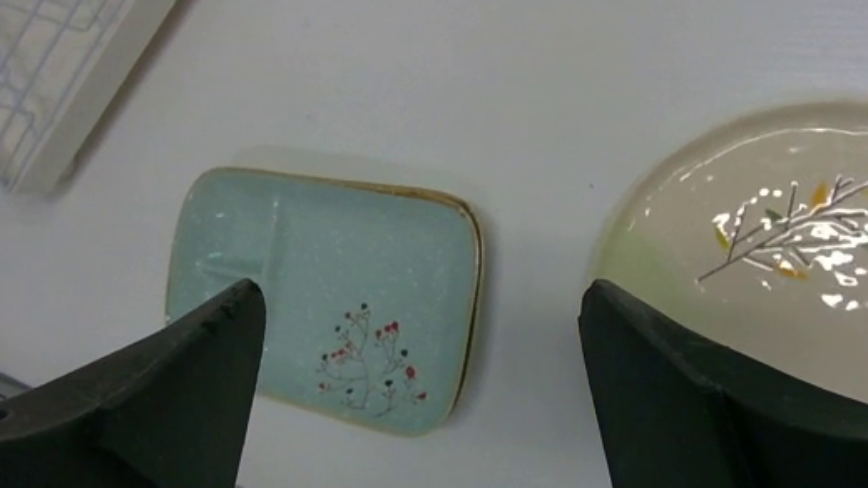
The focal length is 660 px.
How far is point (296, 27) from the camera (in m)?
0.46
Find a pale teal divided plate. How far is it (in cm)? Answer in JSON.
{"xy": [367, 269], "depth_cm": 39.0}
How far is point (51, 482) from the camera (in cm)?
6.5
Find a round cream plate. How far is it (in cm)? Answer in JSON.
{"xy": [791, 236], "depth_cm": 30.2}
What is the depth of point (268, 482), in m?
0.44
